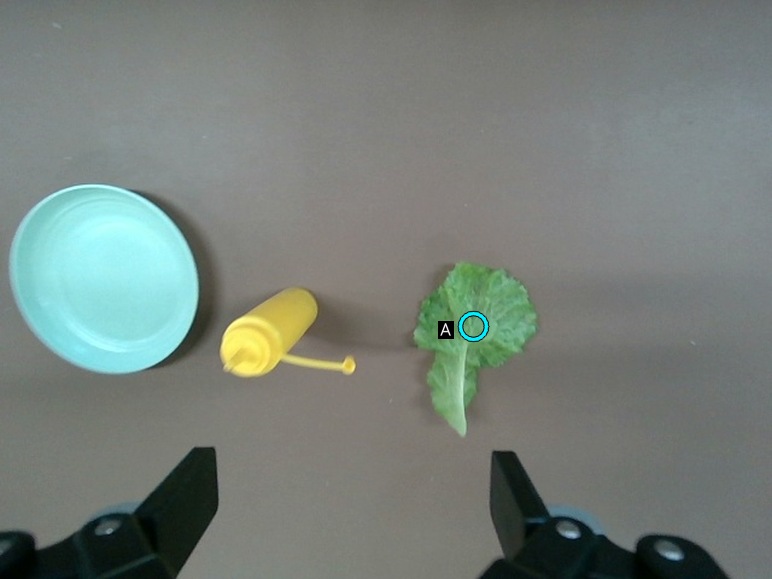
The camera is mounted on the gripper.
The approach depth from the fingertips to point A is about 0.31 m.
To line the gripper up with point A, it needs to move 0.10 m to the right.
